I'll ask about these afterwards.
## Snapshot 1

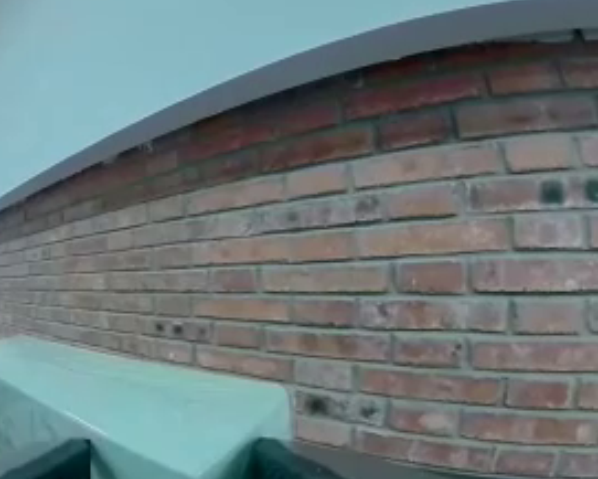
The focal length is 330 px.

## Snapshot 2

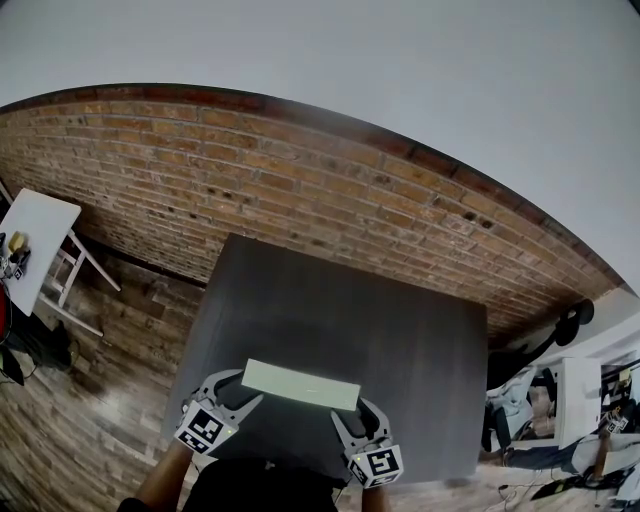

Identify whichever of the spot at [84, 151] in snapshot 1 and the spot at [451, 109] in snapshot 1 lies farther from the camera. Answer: the spot at [84, 151] in snapshot 1
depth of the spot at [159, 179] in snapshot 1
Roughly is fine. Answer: approximately 755 mm
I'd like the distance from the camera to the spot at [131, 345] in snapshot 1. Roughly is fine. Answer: approximately 793 mm
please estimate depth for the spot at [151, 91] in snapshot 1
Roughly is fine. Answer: approximately 586 mm
